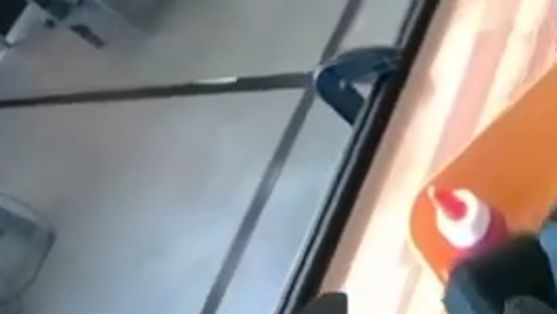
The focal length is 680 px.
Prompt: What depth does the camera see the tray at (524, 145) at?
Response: ~0.41 metres

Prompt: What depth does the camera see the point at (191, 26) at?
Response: ~3.65 metres

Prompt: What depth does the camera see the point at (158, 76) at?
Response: ~3.61 metres

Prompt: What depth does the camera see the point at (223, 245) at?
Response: ~2.43 metres

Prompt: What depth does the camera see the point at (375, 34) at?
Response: ~2.48 metres

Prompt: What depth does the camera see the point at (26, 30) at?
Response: ~5.61 metres

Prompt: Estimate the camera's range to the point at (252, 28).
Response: ~3.17 metres

